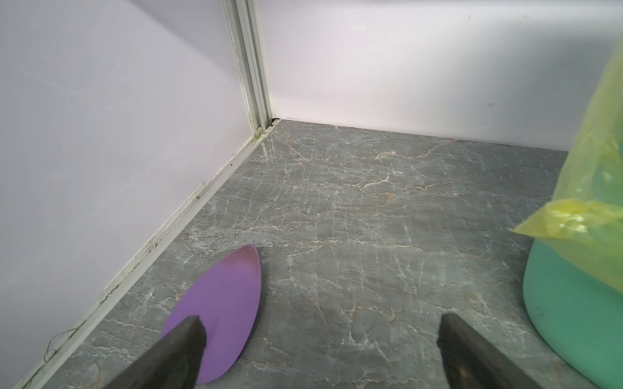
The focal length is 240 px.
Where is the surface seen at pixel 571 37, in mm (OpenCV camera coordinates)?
(324, -182, 290)

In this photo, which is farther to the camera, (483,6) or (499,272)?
(483,6)

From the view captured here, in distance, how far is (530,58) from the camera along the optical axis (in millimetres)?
313

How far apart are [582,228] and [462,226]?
0.15 metres

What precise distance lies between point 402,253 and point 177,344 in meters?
0.20

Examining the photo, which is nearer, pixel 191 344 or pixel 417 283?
pixel 191 344

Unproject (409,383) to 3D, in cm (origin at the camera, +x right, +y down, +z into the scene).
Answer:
(6.7, 12.0, 16.1)

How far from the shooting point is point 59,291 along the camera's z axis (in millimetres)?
226

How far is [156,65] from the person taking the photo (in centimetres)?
29.4

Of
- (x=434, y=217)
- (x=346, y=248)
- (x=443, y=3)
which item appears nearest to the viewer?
(x=346, y=248)

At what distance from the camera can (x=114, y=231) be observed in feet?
0.88

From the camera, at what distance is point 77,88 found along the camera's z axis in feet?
0.75

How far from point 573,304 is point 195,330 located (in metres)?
0.21

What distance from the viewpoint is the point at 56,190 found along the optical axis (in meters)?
0.22

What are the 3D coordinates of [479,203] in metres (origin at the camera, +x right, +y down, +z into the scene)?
(0.195, 0.010, 0.273)

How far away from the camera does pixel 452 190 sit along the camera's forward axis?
0.956 feet

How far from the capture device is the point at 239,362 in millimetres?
178

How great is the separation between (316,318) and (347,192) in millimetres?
149

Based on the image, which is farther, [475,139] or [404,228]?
[475,139]

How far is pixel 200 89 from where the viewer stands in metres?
0.36

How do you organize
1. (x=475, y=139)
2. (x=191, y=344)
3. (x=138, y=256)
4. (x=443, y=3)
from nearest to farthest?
(x=191, y=344) → (x=138, y=256) → (x=443, y=3) → (x=475, y=139)

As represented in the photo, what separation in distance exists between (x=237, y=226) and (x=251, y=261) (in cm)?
6.5
